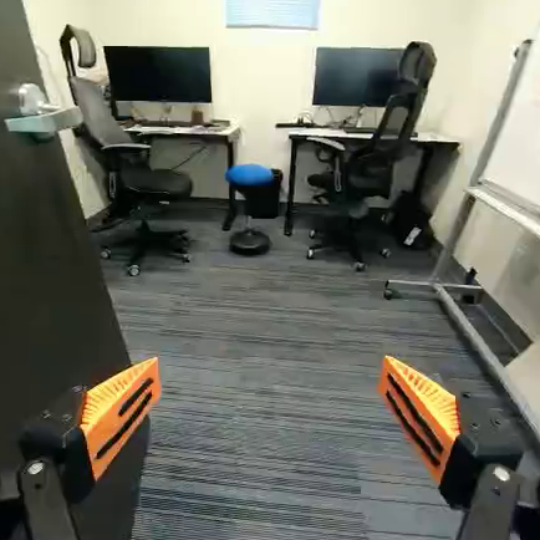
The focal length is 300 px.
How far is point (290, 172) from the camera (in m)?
2.645
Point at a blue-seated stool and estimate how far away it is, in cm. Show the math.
Location: (264, 179)
Opposite edges: (254, 164), (254, 254)
Span in pixels = 254 - 164 = 90 px
True span ≈ 61.5 cm
Distance = focal length * true span / span in pixels = 300 * 61.5 / 90 = 205.0 cm
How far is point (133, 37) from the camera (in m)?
2.407
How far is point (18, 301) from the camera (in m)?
0.419
